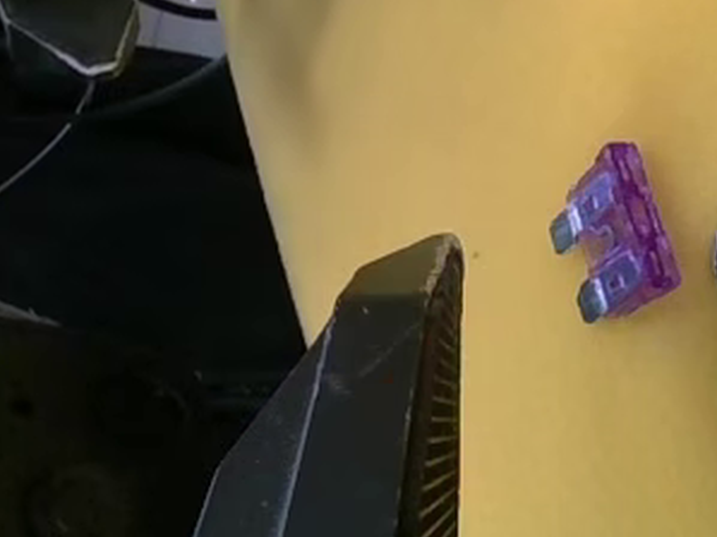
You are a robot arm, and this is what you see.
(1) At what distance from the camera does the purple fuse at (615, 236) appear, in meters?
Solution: 0.11 meters
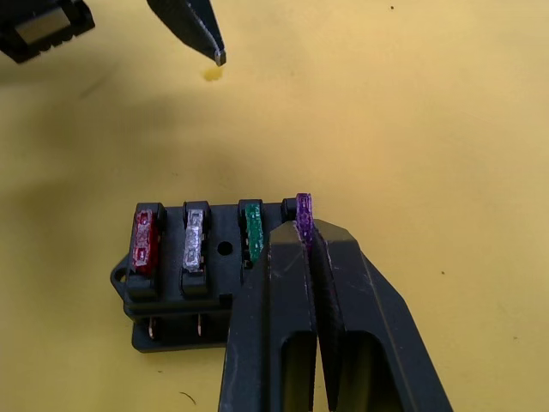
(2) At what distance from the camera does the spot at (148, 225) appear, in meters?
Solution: 0.11 meters
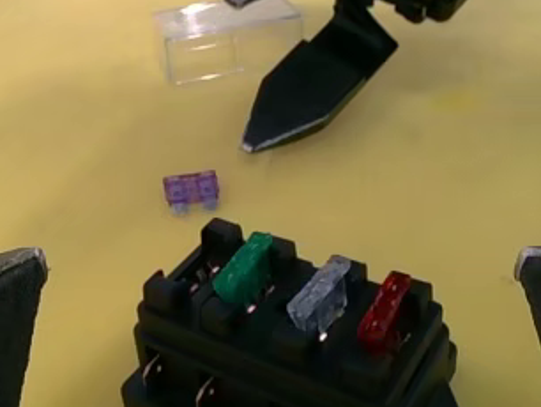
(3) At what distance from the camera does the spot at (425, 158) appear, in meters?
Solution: 0.25 meters
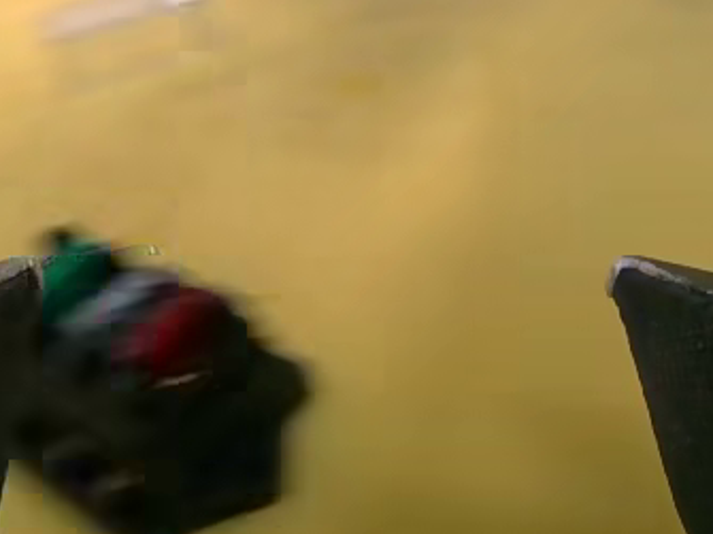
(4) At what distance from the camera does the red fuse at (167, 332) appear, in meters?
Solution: 0.15 meters
